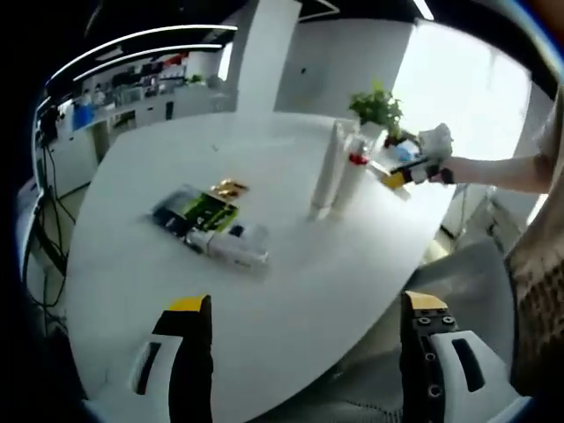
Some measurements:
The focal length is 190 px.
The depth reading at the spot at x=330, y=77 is 2261 mm.
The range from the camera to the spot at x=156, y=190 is 314 mm.
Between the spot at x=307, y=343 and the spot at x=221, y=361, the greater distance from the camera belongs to the spot at x=307, y=343.
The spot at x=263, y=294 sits 221 mm from the camera.
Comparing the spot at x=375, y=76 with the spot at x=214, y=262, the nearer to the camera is the spot at x=214, y=262.
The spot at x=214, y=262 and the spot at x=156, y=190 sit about 237 mm from each other.
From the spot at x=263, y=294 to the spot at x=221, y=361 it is 104 mm.
